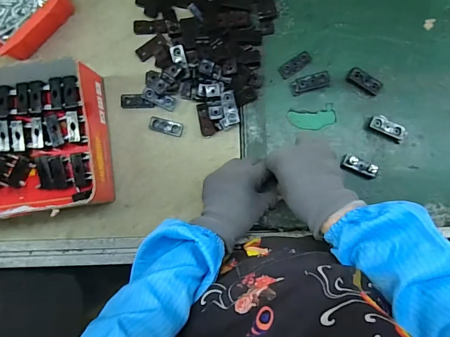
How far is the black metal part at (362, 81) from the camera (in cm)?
54.3
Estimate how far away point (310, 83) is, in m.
0.539
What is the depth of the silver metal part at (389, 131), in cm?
53.8
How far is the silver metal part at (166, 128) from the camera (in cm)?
56.2
